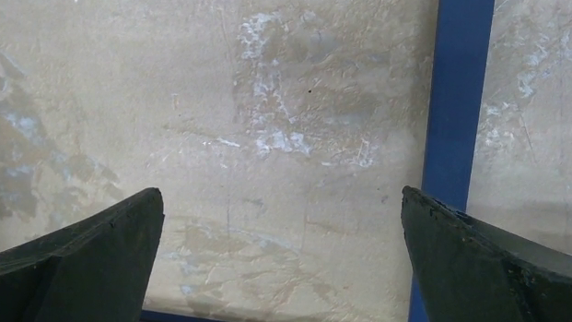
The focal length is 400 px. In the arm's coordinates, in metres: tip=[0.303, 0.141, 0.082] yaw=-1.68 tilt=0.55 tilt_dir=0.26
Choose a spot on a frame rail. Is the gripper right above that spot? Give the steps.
Frame rail: at (468, 40)
Spot straight below the gripper: (309, 141)
Offset right in the picture ≈ 0.069 m
Offset up in the picture ≈ 0.055 m
Picture right, in the arm's axes = (cos(yaw), sin(yaw)) = (cos(-1.68), sin(-1.68)) = (-0.109, -0.994)
Picture up, in the arm's axes = (-sin(yaw), cos(yaw)) = (0.994, -0.109)
Move = offset right · picture right + offset up · picture up = 0.069 · (-0.109, -0.994) + 0.055 · (0.994, -0.109) = (0.047, -0.075) m
Goal = tip + move = (0.303, 0.141) + (0.047, -0.075) = (0.350, 0.066) m
Distance to move = √(0.047² + (-0.075)²) = 0.089 m
Lined up (within 0.02 m)? 0.089 ≥ 0.02, so no
